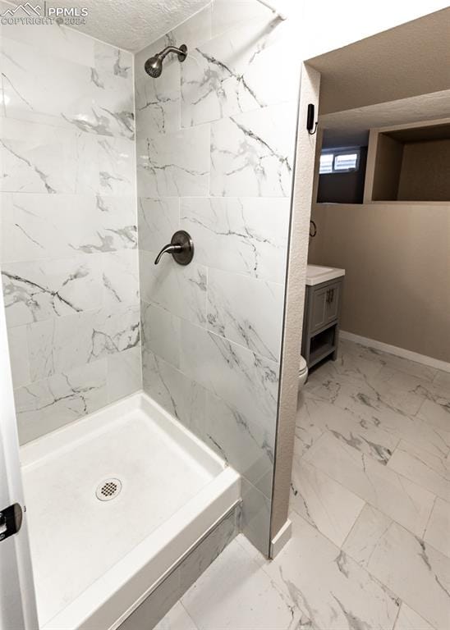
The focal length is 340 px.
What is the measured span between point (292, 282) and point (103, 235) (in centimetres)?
104

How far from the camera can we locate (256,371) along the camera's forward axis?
133 centimetres

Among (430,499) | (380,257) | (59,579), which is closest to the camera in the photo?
(59,579)

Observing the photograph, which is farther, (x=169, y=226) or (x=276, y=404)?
(x=169, y=226)

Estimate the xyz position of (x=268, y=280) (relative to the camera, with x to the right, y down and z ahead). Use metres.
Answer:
(0.15, -0.12, 1.21)

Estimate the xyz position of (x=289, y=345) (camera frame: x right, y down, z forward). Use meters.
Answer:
(0.24, 0.11, 1.23)

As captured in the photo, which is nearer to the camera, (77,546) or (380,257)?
(77,546)

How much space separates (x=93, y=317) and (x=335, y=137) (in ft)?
10.3

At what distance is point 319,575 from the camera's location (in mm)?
1398

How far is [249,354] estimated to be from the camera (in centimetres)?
134

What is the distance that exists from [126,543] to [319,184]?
4.31m

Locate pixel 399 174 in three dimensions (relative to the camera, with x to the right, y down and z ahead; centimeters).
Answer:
(188, -152, 362)

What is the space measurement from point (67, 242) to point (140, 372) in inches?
34.0

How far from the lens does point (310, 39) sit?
96 cm

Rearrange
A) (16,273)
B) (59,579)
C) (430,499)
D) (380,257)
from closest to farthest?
(59,579), (16,273), (430,499), (380,257)

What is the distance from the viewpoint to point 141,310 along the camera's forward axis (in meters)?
1.93

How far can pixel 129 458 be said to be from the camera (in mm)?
1753

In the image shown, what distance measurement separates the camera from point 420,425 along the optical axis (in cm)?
229

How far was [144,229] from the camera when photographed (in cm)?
177

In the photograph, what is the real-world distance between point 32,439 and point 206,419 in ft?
2.90

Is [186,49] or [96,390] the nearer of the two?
[186,49]

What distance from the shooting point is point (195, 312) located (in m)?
1.56

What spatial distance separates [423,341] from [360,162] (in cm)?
217
